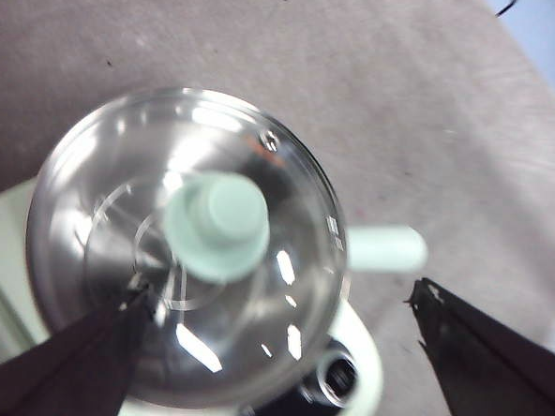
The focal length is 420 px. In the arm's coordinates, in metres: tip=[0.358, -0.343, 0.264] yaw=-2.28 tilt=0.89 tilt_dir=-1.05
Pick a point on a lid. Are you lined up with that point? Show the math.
Lid: pixel (185, 188)
Spot straight below the gripper: (208, 340)
Error right in the image: about -0.025 m
Error up in the image: about 0.056 m
Image right, in the arm's axes = (cos(yaw), sin(yaw)) = (cos(-2.28), sin(-2.28)) = (-0.651, -0.759)
Image up, in the arm's axes = (-sin(yaw), cos(yaw)) = (0.759, -0.651)
Move = error right * image right + error up * image up = -0.025 * (-0.651, -0.759) + 0.056 * (0.759, -0.651) = (0.059, -0.017) m
Target = tip + move = (0.358, -0.343) + (0.059, -0.017) = (0.417, -0.360) m
Length of the move = sqrt(0.059^2 + (-0.017)^2) = 0.061 m
Lined up (within 0.02 m)? 0.061 >= 0.02, so no
